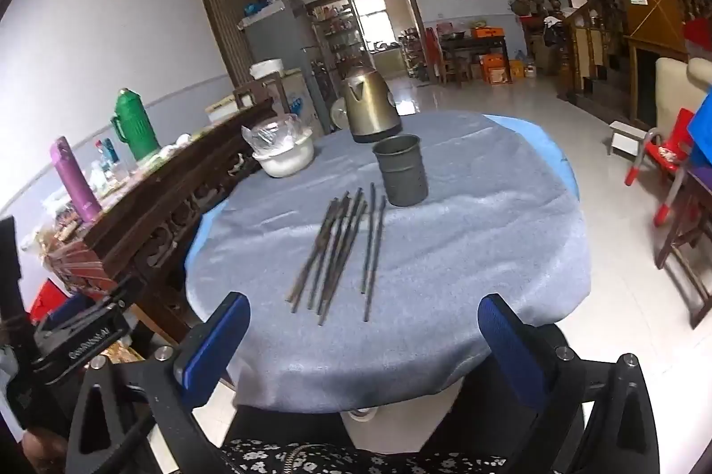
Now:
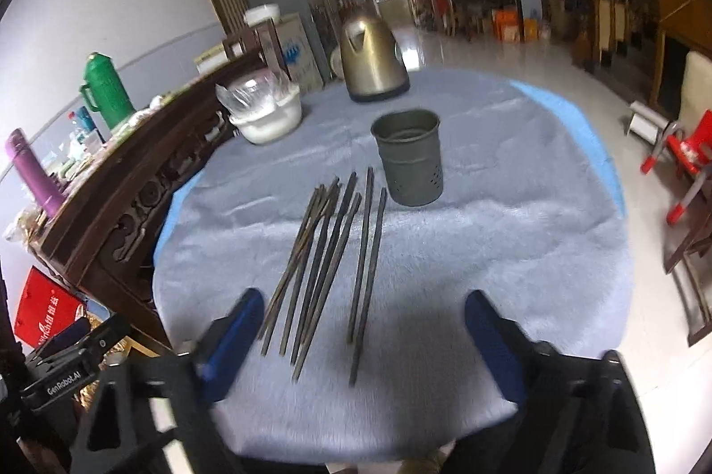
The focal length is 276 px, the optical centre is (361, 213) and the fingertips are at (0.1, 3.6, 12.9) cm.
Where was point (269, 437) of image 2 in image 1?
[298, 368]
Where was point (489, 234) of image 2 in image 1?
[464, 216]
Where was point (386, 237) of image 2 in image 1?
[386, 227]
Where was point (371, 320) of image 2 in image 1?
[378, 278]
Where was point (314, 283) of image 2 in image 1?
[333, 261]
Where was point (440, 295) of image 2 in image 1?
[427, 256]
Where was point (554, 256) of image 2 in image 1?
[514, 224]
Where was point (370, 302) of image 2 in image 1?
[376, 267]
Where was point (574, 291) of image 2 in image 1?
[532, 244]
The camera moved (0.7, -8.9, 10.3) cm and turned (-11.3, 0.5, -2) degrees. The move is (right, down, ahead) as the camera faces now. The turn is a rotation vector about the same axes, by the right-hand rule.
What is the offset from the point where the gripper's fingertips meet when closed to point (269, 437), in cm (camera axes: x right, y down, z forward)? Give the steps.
In image 1: (298, 368)
Lens distortion: too large to triangulate
Estimated depth: about 18.3 cm
Right of the camera: about -8.6 cm
Down from the camera: about 20.9 cm
From the fingertips = (right, down, depth) - fingertips = (-8.6, 20.9, 18.3) - (0.1, 3.6, 12.9) = (-8.7, 17.3, 5.4) cm
Between the fingers? no
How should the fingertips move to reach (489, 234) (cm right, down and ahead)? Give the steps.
In image 1: (464, 216)
Lens distortion: small
Without the rotation = (464, 216) rotated by (11.3, -0.5, 2) degrees = (464, 165)
Disparity in y = 165 - 234 = -69 px
Pixels from centre = 165 - 213 = -48 px
Depth = (focal length * move down - pixels from centre * move ahead) / disparity = (276 * (-8.9) - (-48) * 10.3) / (-69) = (-2456.4 - (-494.4)) / (-69) = -1962 / (-69) = 28.4 cm
Right of the camera: about 14.3 cm
Down from the camera: about 2.3 cm
From the fingertips = (right, down, depth) - fingertips = (14.3, 2.3, 28.4) - (0.1, 3.6, 12.9) = (14.2, -1.3, 15.5) cm
Between the fingers? no
